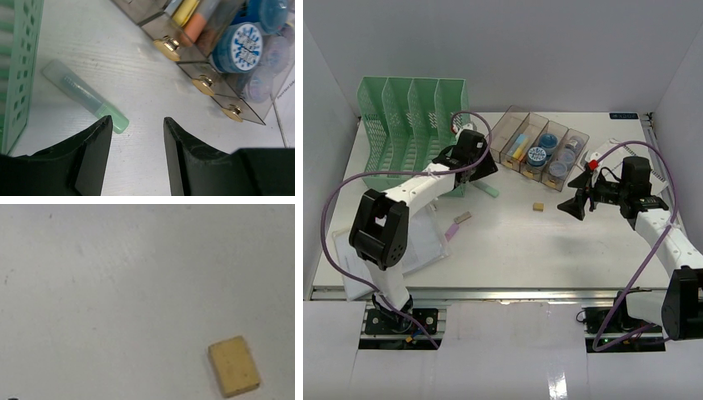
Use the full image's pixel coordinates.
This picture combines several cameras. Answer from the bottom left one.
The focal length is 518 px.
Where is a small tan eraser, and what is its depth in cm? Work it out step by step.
Position in the image: (233, 364)
Edges: (224, 339), (243, 394)
Size in pixels = √((243 - 224)² + (394 - 339)²) = 58 px
True size ≈ 3.6 cm
Depth = focal length × true size / size in pixels = 518 × 3.6 / 58 = 32.2 cm
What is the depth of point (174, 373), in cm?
32.2
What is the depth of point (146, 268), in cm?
35.0
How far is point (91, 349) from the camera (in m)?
0.33
